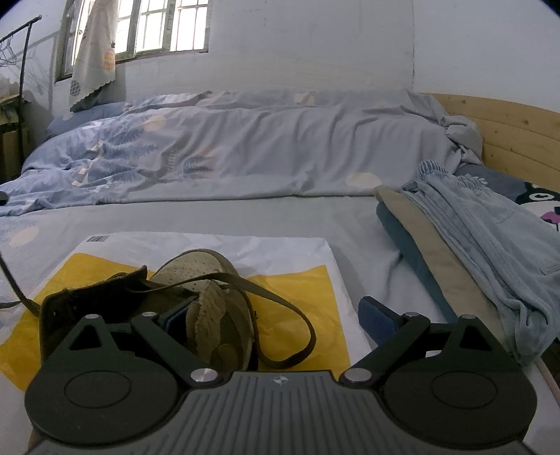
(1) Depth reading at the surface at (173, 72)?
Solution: 1036 millimetres
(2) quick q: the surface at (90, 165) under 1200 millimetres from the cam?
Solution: yes
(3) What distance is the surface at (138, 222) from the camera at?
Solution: 419 millimetres
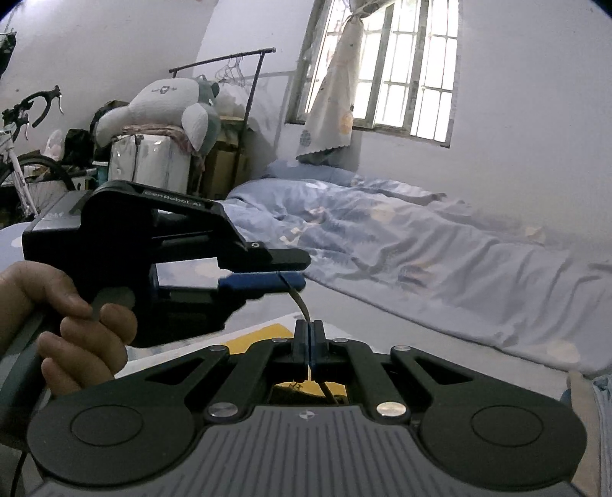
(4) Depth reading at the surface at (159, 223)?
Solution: 147 millimetres
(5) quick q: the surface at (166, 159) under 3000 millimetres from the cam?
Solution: yes
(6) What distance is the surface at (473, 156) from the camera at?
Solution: 1083 millimetres
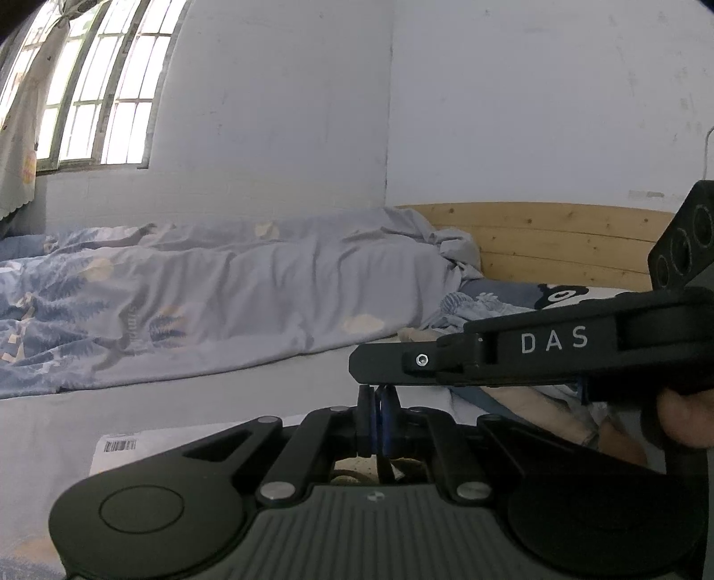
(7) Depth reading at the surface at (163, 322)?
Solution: 616 millimetres
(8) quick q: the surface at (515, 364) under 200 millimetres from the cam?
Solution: yes
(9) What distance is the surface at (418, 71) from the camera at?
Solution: 1377 millimetres
